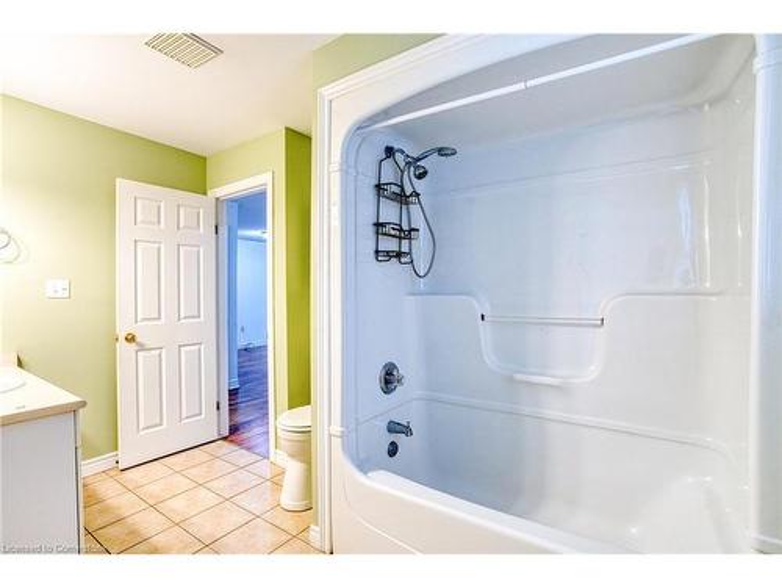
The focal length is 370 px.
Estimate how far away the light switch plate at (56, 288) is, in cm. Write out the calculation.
Endpoints: (45, 289), (70, 288)
Actual size ≈ 15.5 cm
Size in the image = √((70 - 45)² + (289 - 288)²) = 25 px
Distance = focal length · actual size / size in the image = 370 · 15.5 / 25 = 229.4 cm
